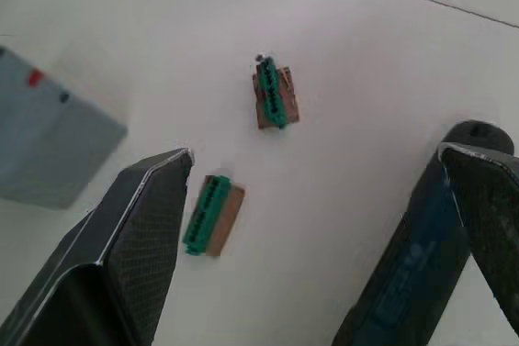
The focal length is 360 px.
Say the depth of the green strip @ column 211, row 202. about 0.193m
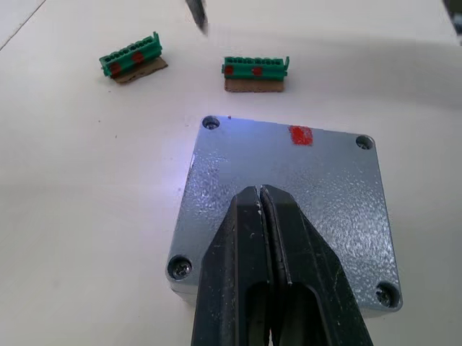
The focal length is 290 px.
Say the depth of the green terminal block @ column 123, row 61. about 0.193m
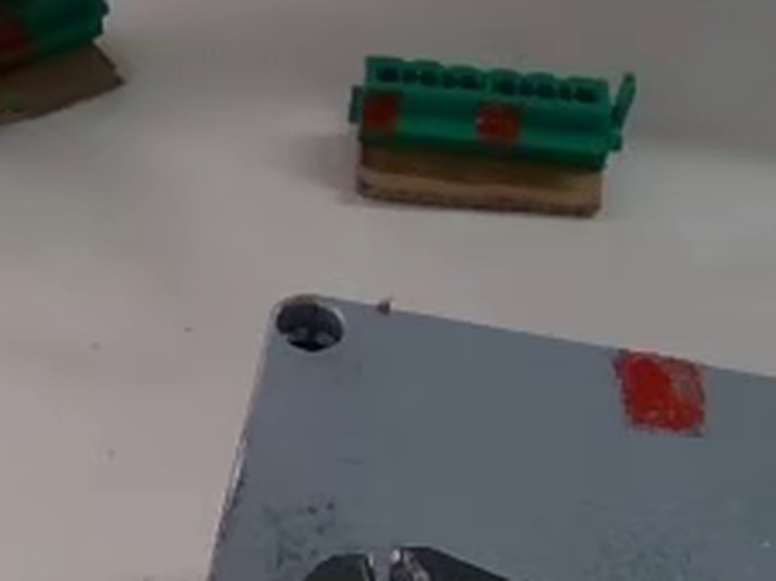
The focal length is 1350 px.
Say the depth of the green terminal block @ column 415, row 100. about 0.217m
